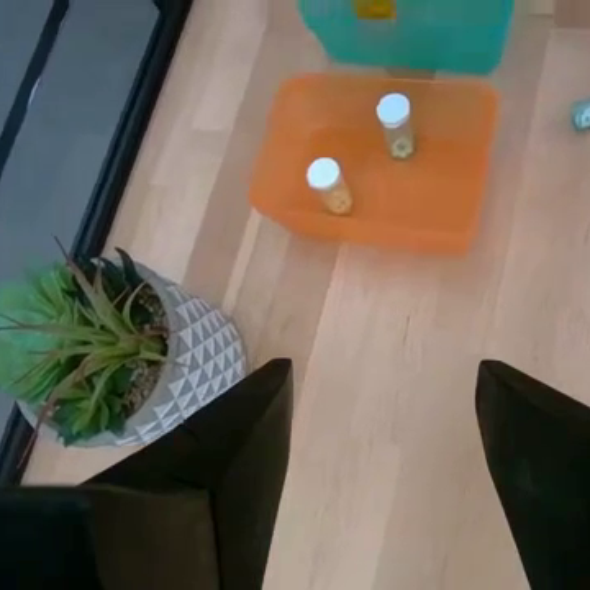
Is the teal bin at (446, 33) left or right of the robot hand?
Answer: right
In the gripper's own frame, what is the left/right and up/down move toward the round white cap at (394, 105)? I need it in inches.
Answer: right: 1.4 in, up: 2.2 in
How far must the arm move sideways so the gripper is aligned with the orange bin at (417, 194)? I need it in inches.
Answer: right: 2.4 in
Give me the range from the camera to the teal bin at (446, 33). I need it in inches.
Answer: 17.4 in
